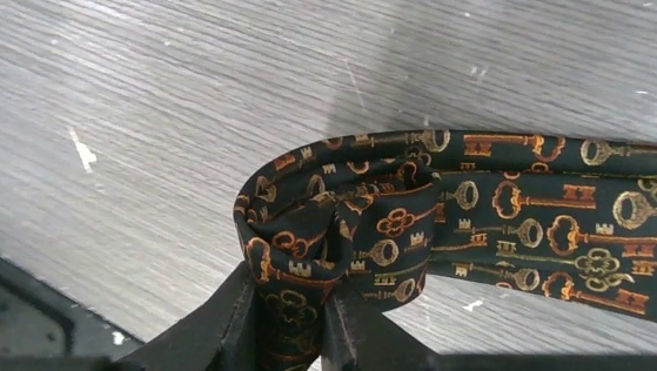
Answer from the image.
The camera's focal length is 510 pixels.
the point at (234, 132) depth from viewpoint (inches) ... 8.1
camera depth of the grey wood-grain table located at (159, 40) (inches) ... 8.0
the point at (276, 351) depth value (inches) ... 4.5
